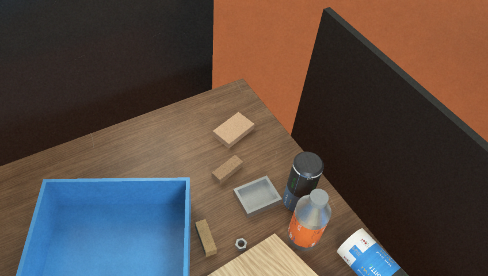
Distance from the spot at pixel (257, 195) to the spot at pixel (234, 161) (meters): 0.084 meters
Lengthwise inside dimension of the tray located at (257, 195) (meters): 0.064 meters
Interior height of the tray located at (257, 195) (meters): 0.012 meters
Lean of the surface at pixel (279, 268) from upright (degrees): 71 deg
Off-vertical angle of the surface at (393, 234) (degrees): 0 deg
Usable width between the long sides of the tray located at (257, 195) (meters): 0.048 meters
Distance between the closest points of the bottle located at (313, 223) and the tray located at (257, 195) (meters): 0.046 meters
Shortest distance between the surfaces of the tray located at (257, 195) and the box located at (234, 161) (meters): 0.032 meters
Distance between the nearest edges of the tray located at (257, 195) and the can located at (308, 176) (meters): 0.004 meters
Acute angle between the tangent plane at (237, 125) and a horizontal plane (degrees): 0 deg
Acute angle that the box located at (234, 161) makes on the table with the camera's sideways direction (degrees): 46 deg
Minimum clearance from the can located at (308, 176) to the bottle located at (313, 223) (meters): 0.016 meters
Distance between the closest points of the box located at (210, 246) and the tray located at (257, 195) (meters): 0.075 meters
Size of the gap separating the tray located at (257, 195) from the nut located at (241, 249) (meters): 0.045 meters
